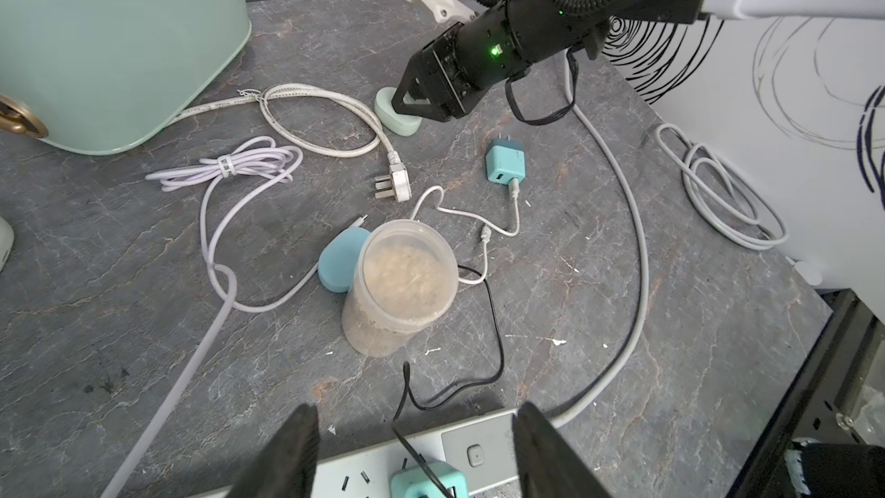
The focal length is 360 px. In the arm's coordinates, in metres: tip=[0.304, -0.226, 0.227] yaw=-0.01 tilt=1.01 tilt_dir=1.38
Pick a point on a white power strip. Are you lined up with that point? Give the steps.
White power strip: pixel (472, 444)
Spot straight below the gripper: (339, 423)
Offset right in the image ≈ 0.098 m
Offset up in the image ≈ -0.013 m
Image right, in the arm's axes = (cos(yaw), sin(yaw)) = (cos(-0.01), sin(-0.01)) = (1.000, -0.010)
Image up, in the arm's axes = (-sin(yaw), cos(yaw)) = (0.010, 1.000)
Move = offset right × image right + offset up × image up = 0.098 × (1.000, -0.010) + (-0.013) × (0.010, 1.000) = (0.098, -0.014) m
Goal = tip + move = (0.304, -0.226) + (0.098, -0.014) = (0.402, -0.240) m
Length of the move = √(0.098² + (-0.014)²) = 0.099 m
Lined up (within 0.02 m)? 0.099 ≥ 0.02, so no
